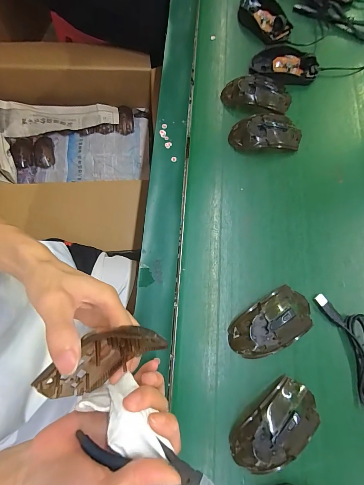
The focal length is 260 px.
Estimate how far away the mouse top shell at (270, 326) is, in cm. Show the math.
Endpoints: (232, 350), (306, 299)
Real size ≈ 11.0 cm
Size in the image = √((306 − 232)² + (350 − 299)²) = 90 px
Depth = focal length × real size / size in the image = 260 × 11.0 / 90 = 31.8 cm
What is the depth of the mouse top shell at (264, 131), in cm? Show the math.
Endpoints: (228, 135), (301, 134)
Real size ≈ 11.2 cm
Size in the image = √((301 − 228)² + (135 − 134)²) = 73 px
Depth = focal length × real size / size in the image = 260 × 11.2 / 73 = 39.9 cm
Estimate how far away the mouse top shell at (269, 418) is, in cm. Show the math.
Endpoints: (238, 465), (311, 392)
Real size ≈ 11.5 cm
Size in the image = √((311 − 238)² + (465 − 392)²) = 103 px
Depth = focal length × real size / size in the image = 260 × 11.5 / 103 = 29.0 cm
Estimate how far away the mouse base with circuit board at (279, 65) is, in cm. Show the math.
Endpoints: (253, 56), (315, 77)
Real size ≈ 11.2 cm
Size in the image = √((315 − 253)² + (77 − 56)²) = 65 px
Depth = focal length × real size / size in the image = 260 × 11.2 / 65 = 44.8 cm
